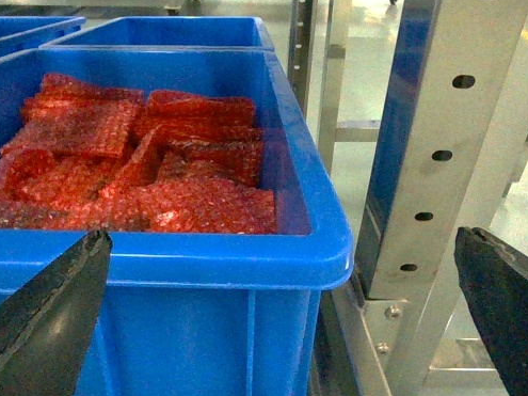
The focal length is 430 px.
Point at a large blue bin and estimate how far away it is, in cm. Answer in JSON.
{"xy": [188, 32], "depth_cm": 102.7}
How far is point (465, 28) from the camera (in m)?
0.227
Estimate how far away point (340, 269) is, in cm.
17.2
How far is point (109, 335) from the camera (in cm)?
19.4
